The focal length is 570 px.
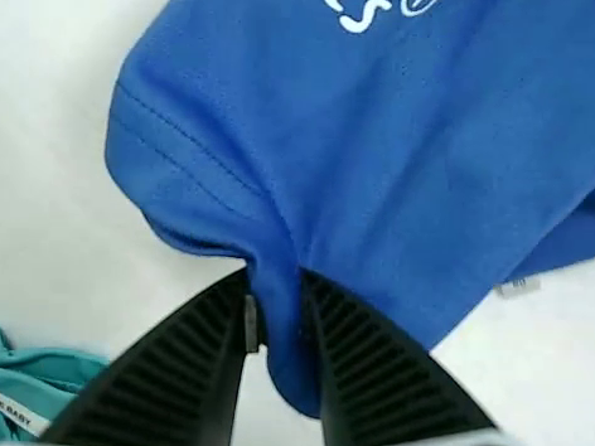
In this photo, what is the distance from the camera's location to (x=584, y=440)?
223 millimetres

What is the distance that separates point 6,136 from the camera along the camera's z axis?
0.210m

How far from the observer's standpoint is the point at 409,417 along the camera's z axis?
0.087 metres

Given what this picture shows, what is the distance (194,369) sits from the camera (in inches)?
3.86

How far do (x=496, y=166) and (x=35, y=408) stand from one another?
0.632 feet

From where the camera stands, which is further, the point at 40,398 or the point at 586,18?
the point at 40,398

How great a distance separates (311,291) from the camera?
12.4 cm

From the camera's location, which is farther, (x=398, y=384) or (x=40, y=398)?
(x=40, y=398)

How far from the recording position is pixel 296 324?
12.8 centimetres

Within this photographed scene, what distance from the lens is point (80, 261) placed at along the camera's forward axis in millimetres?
225

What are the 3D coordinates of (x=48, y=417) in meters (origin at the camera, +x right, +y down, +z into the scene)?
(-0.097, 0.075, 0.228)

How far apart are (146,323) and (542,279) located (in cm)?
14.9

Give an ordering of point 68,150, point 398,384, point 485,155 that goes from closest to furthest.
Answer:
point 398,384 → point 485,155 → point 68,150

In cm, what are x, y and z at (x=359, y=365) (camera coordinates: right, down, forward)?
(1.1, 2.4, 9.9)

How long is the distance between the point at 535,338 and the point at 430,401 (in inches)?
5.43

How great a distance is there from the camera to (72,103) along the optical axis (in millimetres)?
202

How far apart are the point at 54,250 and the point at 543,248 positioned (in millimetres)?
177

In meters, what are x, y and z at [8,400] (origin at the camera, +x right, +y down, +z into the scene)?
(-0.113, 0.069, 0.229)

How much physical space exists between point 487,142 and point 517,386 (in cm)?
11.0

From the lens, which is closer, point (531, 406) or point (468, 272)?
point (468, 272)

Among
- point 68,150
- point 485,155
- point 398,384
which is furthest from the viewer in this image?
point 68,150

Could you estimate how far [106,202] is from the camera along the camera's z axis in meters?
0.214

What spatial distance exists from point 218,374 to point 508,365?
0.496 feet
